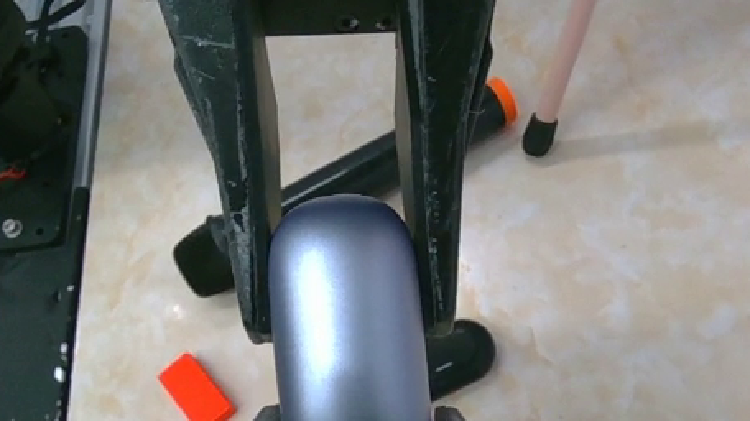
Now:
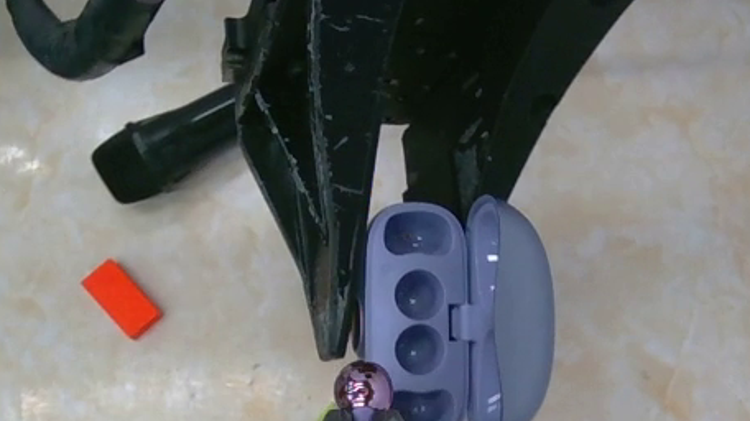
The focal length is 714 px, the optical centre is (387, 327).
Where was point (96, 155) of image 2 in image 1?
[177, 249]
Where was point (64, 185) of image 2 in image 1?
[154, 284]
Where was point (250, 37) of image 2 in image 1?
moved
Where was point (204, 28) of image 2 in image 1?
[293, 131]
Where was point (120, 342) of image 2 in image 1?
out of view
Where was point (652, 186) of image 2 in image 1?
out of view
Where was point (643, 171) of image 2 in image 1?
out of view
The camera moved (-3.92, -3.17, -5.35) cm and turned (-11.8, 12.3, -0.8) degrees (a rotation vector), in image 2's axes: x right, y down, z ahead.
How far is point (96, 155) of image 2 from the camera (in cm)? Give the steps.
In image 1: (177, 249)
Lens distortion: small
With the camera's turn undone = (177, 249) rotated by (11.8, -12.3, 0.8) degrees = (-17, 74)
Parallax in x = -17 - 96 = -113 px
Pixels from centre = -17 - 387 = -404 px
Depth = (focal length * move right - pixels from centre * move ahead) / parallax = (714 * (-3.92) - (-404) * (-5.35)) / (-113) = (-2798.88 - 2161.4) / (-113) = -4960.28 / (-113) = 43.9 cm
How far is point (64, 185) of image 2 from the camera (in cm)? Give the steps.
In image 1: (154, 284)
Lens distortion: small
With the camera's turn undone = (154, 284) rotated by (11.8, -12.3, 0.8) degrees = (-43, 114)
Parallax in x = -43 - 64 = -107 px
Pixels from centre = -43 - 387 = -430 px
Depth = (focal length * move right - pixels from centre * move ahead) / parallax = (714 * (-3.92) - (-430) * (-5.35)) / (-107) = (-2798.88 - 2300.5) / (-107) = -5099.38 / (-107) = 47.7 cm
